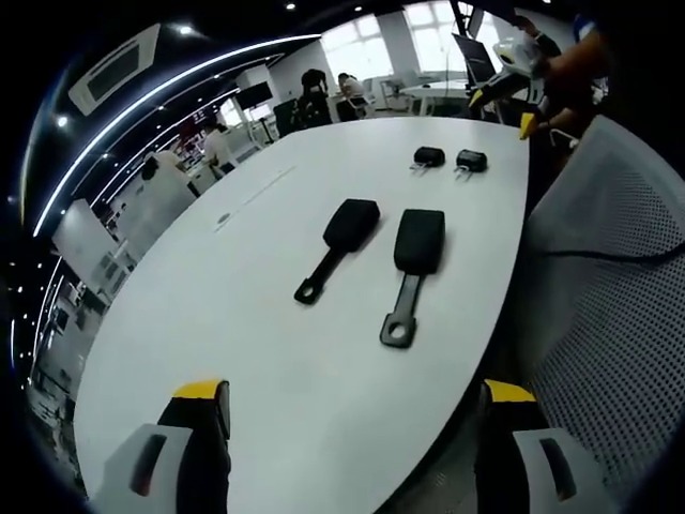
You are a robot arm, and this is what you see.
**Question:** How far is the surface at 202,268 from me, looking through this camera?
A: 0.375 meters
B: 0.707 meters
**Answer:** A

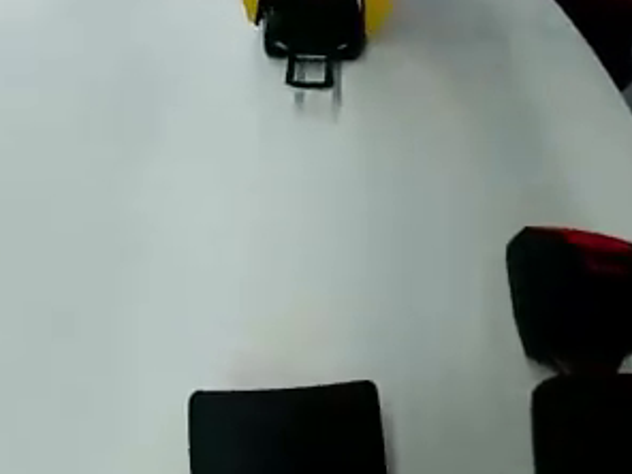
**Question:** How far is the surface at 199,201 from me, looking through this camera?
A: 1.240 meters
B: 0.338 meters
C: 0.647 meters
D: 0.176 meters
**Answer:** D

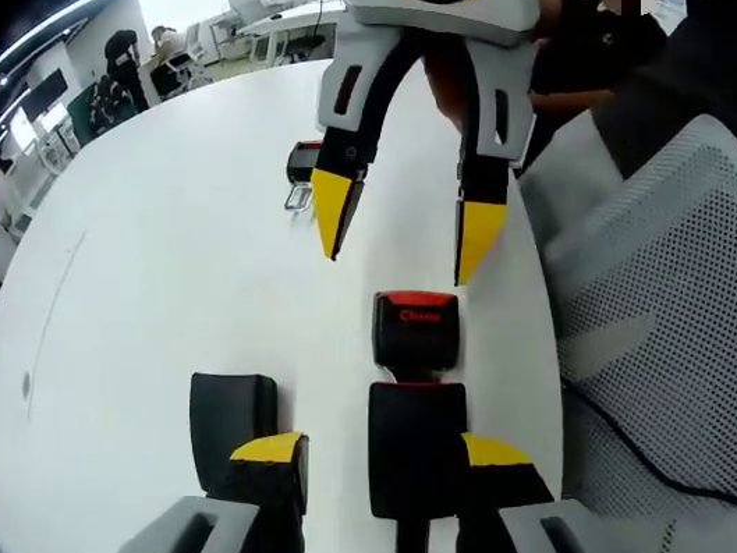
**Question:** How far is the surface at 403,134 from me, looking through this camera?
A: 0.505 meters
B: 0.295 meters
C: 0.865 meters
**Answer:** B

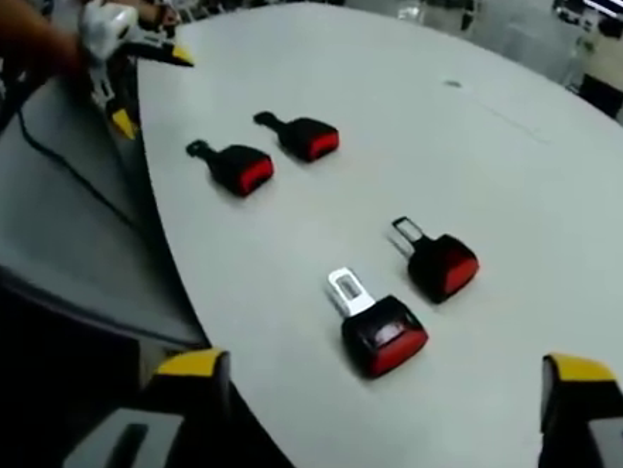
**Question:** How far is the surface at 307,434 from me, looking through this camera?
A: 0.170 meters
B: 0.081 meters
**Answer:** A

